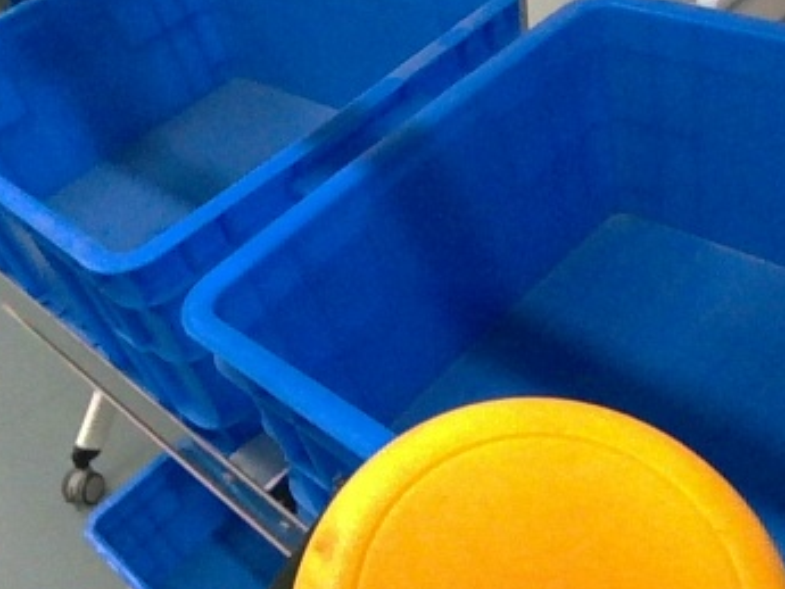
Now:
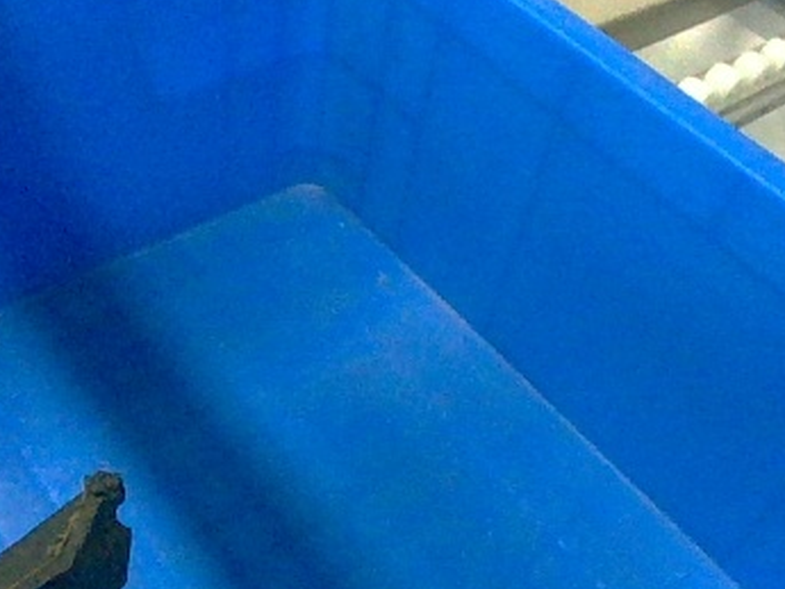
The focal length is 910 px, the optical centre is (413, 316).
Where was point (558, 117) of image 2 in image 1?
out of view
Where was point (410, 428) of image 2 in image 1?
[767, 341]
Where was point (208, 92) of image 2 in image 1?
[548, 170]
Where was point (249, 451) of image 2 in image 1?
[664, 389]
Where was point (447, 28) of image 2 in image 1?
[701, 67]
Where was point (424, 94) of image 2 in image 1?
[695, 116]
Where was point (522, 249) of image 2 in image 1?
out of view
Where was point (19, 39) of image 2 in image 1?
[451, 173]
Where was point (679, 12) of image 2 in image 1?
out of view
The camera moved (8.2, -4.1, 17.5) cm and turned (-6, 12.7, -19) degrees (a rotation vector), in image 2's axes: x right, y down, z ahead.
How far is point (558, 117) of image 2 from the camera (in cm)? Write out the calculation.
In image 1: out of view, so can't triangulate
Estimated depth ≈ 31.5 cm
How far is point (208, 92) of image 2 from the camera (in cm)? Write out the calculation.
In image 1: (548, 170)
Lens distortion: small
Corrected for the turn = (548, 170) rotated by (6, -12.7, 19) degrees = (406, 94)
Disparity in x = 406 - 208 = 198 px
Pixels from centre = 406 - 413 = -7 px
Depth = (focal length * move right - pixels from centre * move ahead) / disparity = (910 * 8.2 - (-7) * 17.5) / 198 = (7462 - (-122.5)) / 198 = 7584.5 / 198 = 38.3 cm
